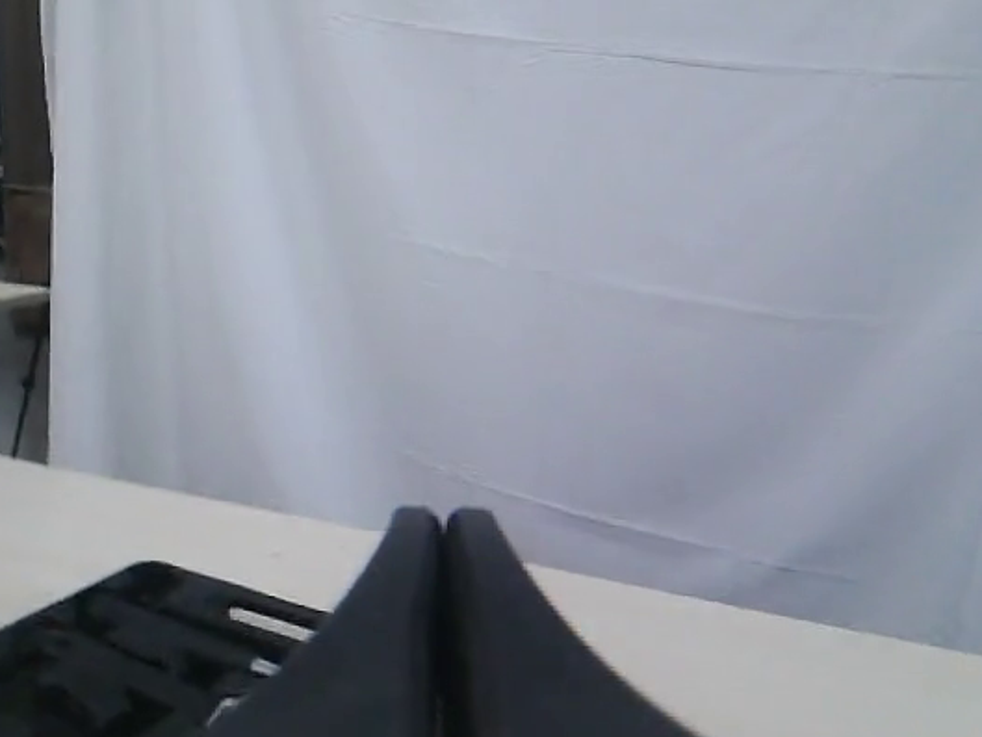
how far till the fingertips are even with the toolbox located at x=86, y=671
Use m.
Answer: 0.305
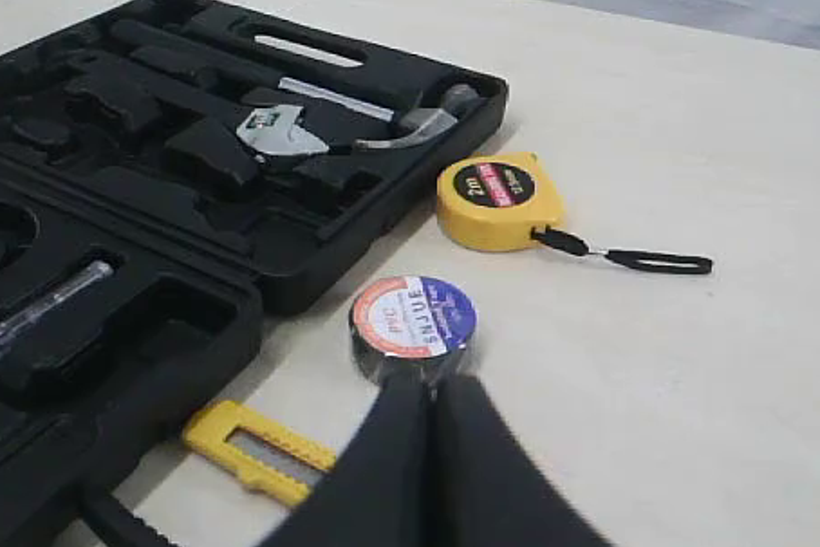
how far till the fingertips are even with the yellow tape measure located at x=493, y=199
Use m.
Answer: 0.320
